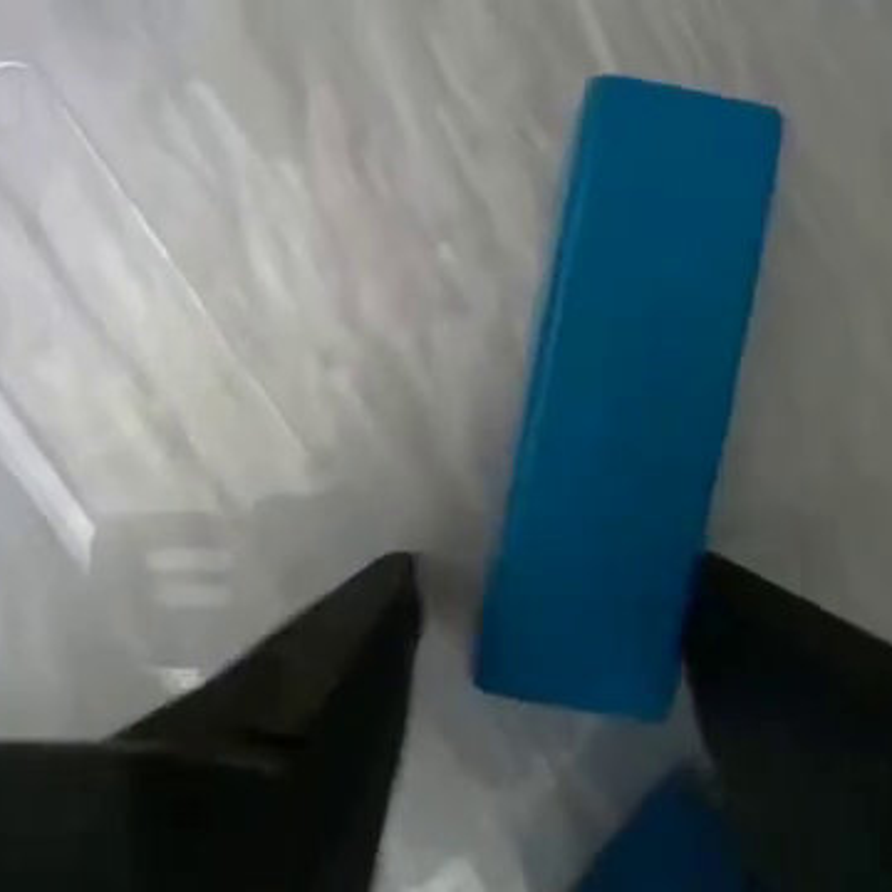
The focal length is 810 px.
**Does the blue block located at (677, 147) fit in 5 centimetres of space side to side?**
yep

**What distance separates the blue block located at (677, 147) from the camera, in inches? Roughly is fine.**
It's about 4 inches away.

